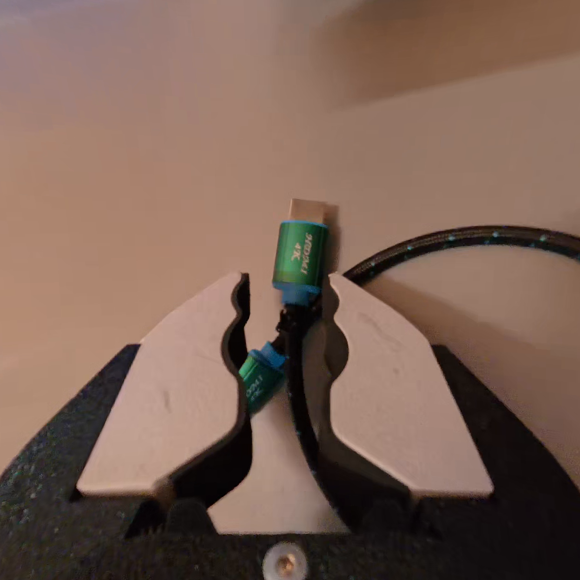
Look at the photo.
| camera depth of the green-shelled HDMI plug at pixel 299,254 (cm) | 14.3 |
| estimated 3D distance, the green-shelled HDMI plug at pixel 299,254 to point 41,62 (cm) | 22.8 |
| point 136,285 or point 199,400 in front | point 199,400 |
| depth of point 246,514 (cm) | 15.7 |
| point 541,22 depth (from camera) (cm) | 14.3 |
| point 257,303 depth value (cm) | 16.8 |
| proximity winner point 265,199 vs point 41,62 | point 265,199 |
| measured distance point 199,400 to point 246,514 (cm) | 11.0 |
